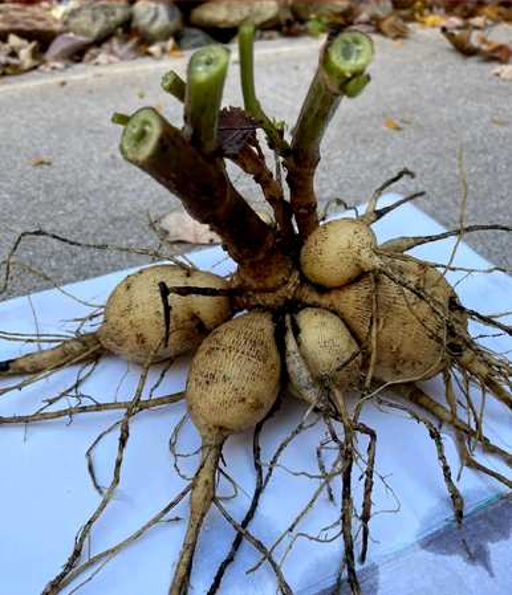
the green stem stub at column 204, row 94_width: 1.7 cm
the green plant stem at column 320, row 113 length: 10.8 cm
sensor-to-green plant stem at column 320, row 113 distance: 54.5 cm
width (the dried leaf fragment at column 235, row 130): 2.5 cm
farthest of the fallen leaf at column 185, row 229 and the thin fibrous root at column 108, row 493: The fallen leaf
